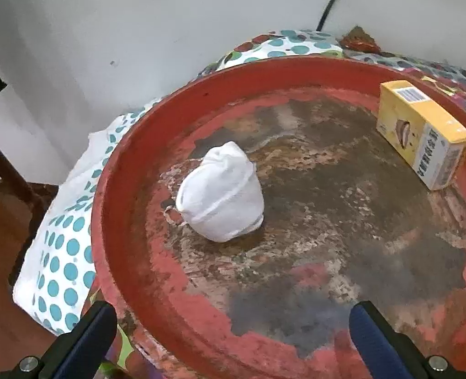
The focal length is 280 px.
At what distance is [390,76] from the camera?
248 mm

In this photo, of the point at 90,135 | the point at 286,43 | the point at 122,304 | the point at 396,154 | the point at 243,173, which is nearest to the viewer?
the point at 122,304

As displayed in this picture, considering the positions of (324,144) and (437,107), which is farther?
(324,144)

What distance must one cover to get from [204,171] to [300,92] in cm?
19.9

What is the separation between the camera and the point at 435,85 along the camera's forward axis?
28.4 centimetres

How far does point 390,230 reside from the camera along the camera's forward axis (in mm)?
167

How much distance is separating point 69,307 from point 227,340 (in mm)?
288

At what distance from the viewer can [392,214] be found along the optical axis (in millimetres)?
175

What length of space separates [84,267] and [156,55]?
427 millimetres

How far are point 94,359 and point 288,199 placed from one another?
0.160m

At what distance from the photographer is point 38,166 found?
1022mm

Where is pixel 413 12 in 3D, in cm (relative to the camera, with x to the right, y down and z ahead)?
(27.7, -28.8, 31.0)

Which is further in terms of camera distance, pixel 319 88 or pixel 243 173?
pixel 319 88

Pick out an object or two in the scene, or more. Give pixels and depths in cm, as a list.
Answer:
- rolled white sock [223, 198]: 15.5 cm
- yellow box [424, 132]: 17.1 cm

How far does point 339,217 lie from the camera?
18.1 cm

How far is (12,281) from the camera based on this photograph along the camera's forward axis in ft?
1.220

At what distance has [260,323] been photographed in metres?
0.142

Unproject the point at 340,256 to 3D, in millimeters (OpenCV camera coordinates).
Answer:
(67, 40, 162)
